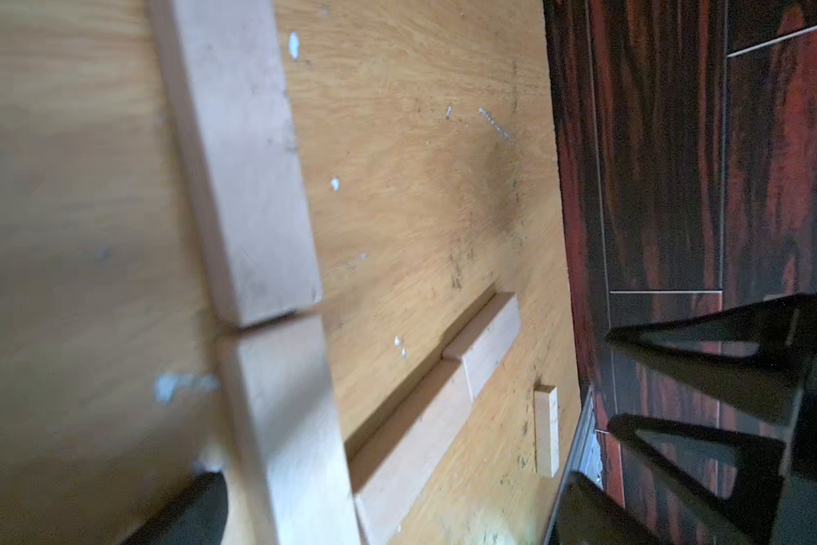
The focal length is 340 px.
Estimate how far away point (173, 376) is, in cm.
8.8
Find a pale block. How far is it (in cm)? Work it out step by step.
Position in the image: (272, 360)
Endpoints: (241, 470), (344, 451)
Size in pixels = sqrt((344 - 241)^2 + (470 - 451)^2) = 105 px
True size ≈ 3.2 cm
Depth = focal length * true size / size in pixels = 340 * 3.2 / 105 = 10.4 cm
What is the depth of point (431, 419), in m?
0.17
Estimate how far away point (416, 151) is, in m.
0.18
